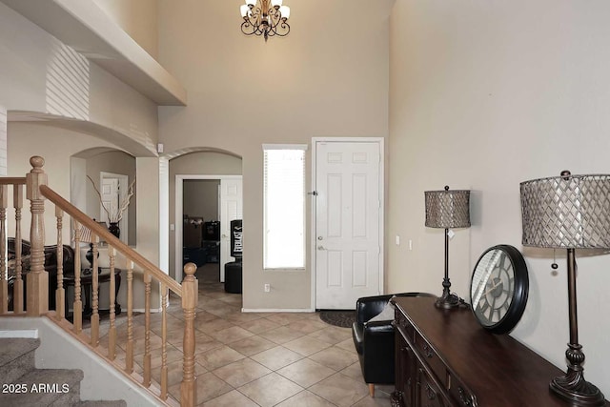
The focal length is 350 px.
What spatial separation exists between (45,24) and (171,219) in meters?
4.03

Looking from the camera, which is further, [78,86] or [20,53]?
[78,86]

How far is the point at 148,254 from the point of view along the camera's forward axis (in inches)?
194

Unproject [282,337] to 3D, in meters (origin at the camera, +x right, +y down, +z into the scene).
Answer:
(-0.26, 1.57, 4.05)

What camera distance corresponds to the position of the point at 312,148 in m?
4.95

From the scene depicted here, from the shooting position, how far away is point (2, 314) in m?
2.34

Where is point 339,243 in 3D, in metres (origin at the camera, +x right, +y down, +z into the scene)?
(0.50, 0.57, 4.99)

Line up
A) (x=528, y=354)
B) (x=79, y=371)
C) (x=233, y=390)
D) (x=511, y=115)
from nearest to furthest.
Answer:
1. (x=528, y=354)
2. (x=511, y=115)
3. (x=79, y=371)
4. (x=233, y=390)

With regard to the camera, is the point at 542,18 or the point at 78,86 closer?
the point at 542,18

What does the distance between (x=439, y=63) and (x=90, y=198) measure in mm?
5154

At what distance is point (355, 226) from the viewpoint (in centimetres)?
498

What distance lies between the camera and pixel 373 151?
4953mm

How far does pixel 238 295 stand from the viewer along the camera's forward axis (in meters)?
5.85

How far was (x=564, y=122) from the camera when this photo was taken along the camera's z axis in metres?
1.52

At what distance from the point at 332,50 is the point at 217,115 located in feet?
6.11

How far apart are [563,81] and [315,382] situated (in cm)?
280

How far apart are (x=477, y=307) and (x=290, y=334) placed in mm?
2691

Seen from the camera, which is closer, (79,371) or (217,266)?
(79,371)

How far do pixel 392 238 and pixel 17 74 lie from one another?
4154 mm

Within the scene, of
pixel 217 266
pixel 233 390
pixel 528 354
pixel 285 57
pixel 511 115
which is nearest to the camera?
pixel 528 354

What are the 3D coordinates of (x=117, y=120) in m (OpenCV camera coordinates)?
(-2.03, -0.90, 3.76)

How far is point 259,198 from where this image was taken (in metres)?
4.93

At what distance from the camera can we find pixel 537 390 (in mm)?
1269
